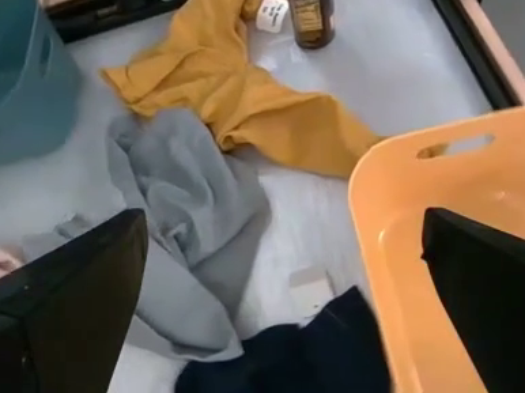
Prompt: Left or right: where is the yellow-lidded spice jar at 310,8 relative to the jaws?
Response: right

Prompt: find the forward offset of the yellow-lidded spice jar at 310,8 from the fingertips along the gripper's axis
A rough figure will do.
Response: 42 centimeters

